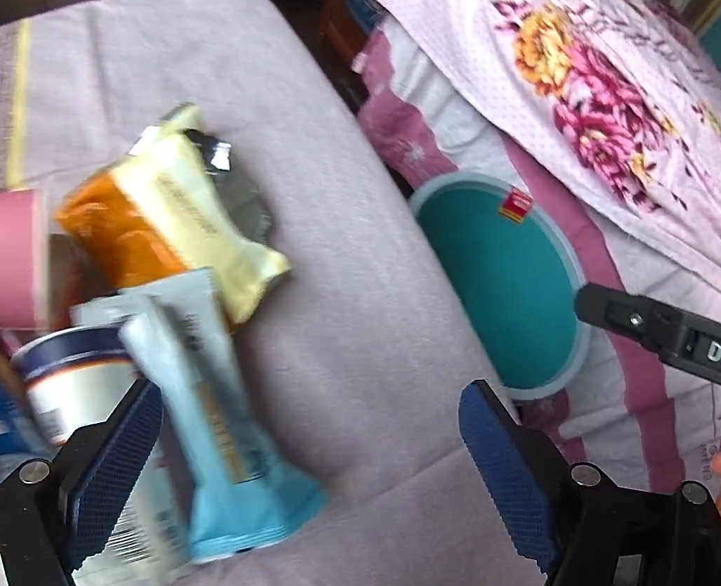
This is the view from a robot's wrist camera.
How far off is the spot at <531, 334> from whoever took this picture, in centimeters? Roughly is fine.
49 cm

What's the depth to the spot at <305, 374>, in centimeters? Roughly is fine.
23 cm

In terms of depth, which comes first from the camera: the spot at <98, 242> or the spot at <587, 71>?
The spot at <98, 242>

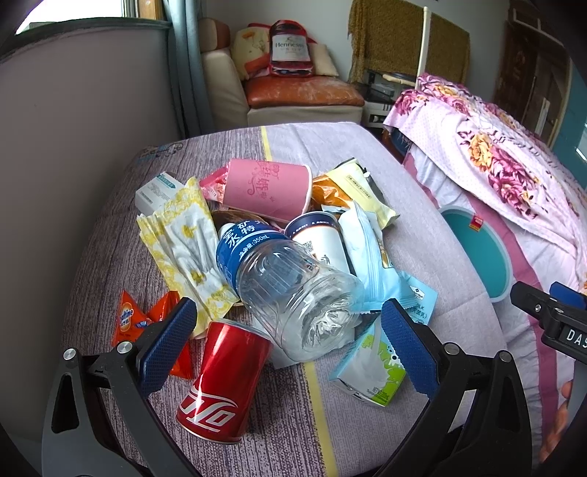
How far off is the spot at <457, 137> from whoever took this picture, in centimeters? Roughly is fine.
45 cm

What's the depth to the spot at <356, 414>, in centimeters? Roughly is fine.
14 cm

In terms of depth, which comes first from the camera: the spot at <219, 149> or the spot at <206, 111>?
The spot at <219, 149>

